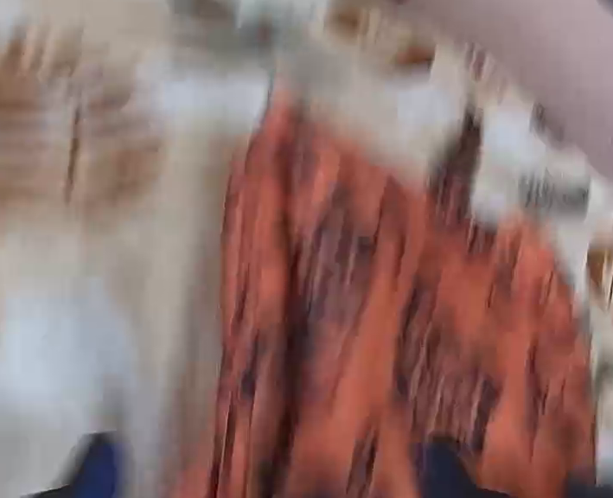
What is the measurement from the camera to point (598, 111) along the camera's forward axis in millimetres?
717

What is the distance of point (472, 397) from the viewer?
229 millimetres

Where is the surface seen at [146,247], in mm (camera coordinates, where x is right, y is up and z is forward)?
(-68, 1, 220)

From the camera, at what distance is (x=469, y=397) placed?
9.00 inches

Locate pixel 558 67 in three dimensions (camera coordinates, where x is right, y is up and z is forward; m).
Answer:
(0.366, 0.269, 0.679)

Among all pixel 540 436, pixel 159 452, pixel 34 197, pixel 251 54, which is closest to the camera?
pixel 159 452

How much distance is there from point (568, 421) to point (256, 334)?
0.654ft

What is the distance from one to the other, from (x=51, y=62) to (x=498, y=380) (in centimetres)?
28.8

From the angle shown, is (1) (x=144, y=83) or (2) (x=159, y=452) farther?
(1) (x=144, y=83)

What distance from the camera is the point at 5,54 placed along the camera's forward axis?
0.783ft

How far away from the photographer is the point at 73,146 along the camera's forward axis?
0.230 metres

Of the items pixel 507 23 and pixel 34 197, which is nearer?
pixel 34 197

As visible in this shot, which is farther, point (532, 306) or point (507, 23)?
point (507, 23)

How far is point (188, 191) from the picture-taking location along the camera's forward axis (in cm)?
25.7

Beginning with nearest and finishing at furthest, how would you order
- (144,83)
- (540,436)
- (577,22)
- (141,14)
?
(540,436), (144,83), (141,14), (577,22)

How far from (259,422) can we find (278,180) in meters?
0.118

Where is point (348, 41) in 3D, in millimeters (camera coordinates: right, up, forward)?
(40, 193, 465)

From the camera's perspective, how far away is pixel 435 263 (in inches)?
10.52

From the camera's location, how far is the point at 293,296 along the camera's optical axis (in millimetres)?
201

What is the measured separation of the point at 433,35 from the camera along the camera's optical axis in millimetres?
609

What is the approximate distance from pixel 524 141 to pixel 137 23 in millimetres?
465

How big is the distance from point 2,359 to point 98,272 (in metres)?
0.052

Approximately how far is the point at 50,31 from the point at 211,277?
0.592 feet
